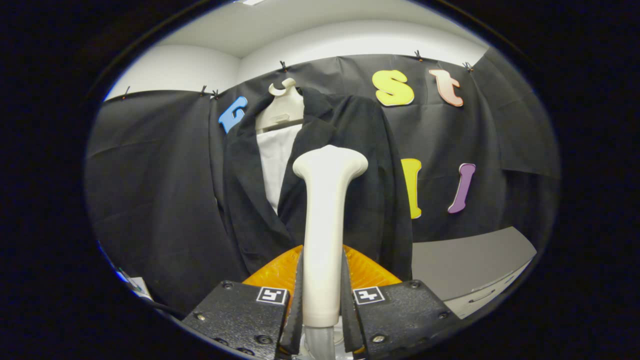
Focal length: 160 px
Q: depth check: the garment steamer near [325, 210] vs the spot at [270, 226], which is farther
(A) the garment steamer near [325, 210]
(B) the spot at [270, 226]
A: (B)
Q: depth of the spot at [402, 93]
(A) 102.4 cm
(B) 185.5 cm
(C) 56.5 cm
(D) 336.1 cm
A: (C)
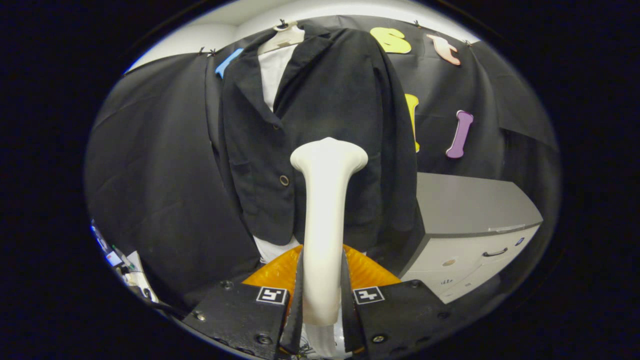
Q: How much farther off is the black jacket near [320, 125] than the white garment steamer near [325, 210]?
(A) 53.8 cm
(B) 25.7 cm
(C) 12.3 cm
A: (C)
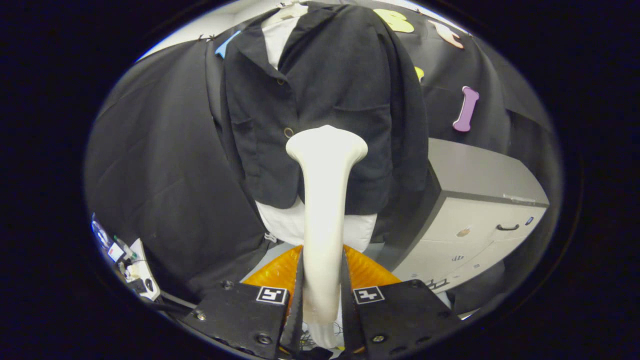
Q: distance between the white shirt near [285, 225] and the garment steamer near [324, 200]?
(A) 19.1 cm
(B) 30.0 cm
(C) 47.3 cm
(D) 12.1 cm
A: (B)
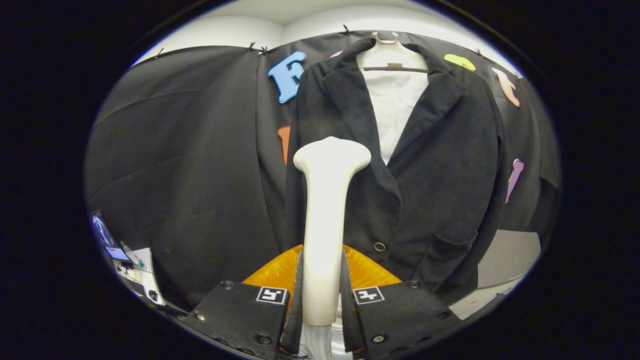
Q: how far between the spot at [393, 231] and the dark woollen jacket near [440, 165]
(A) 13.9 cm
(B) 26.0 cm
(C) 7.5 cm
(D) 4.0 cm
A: (A)
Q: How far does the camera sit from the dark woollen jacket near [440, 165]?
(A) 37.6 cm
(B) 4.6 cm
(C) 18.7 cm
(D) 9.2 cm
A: (C)
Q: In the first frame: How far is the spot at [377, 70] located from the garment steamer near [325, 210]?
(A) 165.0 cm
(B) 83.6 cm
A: (B)
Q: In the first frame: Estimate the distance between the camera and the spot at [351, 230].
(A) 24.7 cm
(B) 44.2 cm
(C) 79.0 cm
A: (A)
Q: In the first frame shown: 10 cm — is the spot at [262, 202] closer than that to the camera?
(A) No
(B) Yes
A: (A)
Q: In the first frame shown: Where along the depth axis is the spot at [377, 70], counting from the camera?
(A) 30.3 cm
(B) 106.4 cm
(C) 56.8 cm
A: (C)
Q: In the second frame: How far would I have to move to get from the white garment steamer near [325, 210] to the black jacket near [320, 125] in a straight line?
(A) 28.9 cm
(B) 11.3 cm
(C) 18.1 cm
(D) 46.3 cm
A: (C)
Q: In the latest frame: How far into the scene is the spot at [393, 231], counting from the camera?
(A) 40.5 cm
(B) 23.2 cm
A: (B)
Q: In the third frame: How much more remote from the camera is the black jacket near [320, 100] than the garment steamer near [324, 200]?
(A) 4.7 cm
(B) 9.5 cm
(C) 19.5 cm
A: (B)
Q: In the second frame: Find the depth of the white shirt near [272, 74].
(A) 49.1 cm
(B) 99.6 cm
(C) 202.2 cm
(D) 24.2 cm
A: (D)
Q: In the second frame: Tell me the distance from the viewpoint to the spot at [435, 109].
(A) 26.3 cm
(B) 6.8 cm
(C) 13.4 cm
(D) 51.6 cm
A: (D)
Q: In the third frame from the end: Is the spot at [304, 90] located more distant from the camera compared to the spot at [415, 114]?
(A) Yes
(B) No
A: (B)
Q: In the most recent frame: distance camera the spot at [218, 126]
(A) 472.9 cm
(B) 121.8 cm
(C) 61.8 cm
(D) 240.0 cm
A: (C)
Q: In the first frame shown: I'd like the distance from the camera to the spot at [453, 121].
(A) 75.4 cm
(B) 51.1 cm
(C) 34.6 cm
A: (B)
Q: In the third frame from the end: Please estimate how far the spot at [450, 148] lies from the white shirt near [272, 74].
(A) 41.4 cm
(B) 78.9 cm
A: (B)
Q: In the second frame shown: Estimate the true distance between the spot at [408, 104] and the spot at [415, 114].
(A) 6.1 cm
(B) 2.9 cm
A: (A)
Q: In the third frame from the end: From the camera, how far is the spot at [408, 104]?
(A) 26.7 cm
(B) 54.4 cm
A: (B)
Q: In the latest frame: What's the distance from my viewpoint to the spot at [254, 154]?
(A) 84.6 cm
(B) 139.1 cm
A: (A)
